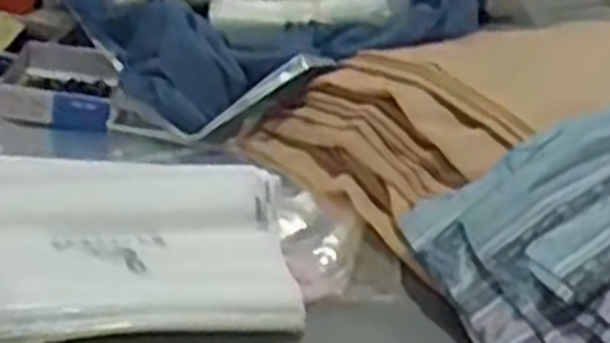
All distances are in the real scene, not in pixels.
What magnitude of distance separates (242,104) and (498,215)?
0.893 feet

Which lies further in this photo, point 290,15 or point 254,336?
point 290,15

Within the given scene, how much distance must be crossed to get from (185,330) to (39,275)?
10.2 centimetres

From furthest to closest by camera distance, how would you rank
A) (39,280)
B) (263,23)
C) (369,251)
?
(263,23)
(369,251)
(39,280)

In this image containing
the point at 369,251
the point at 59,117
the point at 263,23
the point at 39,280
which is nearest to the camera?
the point at 39,280

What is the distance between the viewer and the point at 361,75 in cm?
90.2

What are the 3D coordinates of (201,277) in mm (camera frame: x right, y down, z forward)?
(-69, 71, 730)

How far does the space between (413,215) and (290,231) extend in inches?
3.72

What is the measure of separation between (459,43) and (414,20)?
0.160ft

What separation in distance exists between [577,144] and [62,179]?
392 millimetres

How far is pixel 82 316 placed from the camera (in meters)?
0.684

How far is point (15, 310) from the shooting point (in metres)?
0.671

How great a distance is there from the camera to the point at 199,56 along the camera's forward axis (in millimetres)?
949

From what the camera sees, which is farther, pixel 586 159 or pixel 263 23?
pixel 263 23

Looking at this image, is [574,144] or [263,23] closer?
[574,144]

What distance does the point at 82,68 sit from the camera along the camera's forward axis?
3.226ft

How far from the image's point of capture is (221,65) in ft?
3.130

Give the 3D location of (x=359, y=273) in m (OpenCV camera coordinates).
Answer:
(0.039, 0.072, 0.764)

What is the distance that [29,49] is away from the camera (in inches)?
39.17

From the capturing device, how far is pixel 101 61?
97.5 centimetres

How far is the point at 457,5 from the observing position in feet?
3.322

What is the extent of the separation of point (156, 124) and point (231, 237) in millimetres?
216

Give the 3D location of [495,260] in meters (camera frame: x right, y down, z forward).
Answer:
(0.126, 0.059, 0.713)
